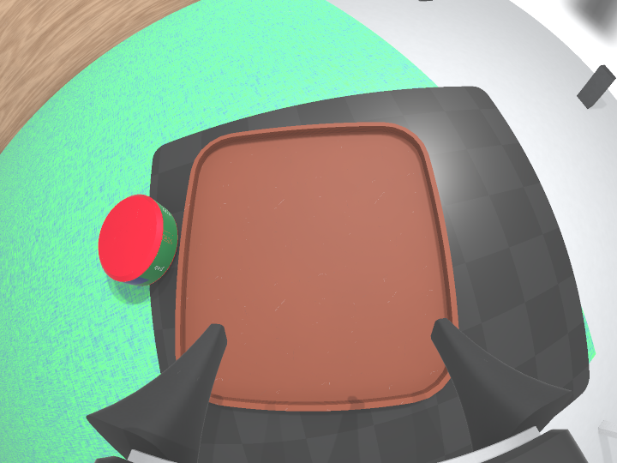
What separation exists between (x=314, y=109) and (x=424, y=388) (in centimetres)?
29.0

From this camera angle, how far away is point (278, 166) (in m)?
0.247

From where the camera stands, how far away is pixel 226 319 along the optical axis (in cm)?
20.6

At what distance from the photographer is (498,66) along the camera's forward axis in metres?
1.549

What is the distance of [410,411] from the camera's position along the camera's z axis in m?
0.172

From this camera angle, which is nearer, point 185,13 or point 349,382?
point 349,382

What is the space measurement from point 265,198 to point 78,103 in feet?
1.638

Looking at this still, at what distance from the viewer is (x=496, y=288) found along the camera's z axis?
196mm

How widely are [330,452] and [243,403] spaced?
3.27 inches

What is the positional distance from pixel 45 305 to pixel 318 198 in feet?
1.260

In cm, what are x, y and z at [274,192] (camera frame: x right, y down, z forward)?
(-3.1, -3.5, 23.9)

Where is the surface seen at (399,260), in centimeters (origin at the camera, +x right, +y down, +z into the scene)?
(7.5, 2.4, 21.0)

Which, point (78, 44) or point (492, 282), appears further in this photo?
point (78, 44)

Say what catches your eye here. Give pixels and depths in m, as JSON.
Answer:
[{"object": "can", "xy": [137, 241], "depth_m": 0.200}, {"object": "tray", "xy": [317, 267], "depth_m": 0.214}]

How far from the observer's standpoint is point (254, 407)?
0.173m

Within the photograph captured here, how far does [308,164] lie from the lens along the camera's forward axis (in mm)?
246

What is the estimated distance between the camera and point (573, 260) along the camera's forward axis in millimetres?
1029

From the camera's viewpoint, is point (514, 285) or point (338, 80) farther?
point (338, 80)
